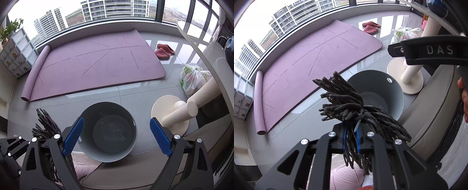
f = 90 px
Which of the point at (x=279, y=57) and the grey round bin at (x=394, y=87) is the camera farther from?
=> The point at (x=279, y=57)
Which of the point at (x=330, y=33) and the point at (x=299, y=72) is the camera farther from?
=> The point at (x=330, y=33)
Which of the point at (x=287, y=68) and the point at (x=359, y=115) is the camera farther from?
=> The point at (x=287, y=68)
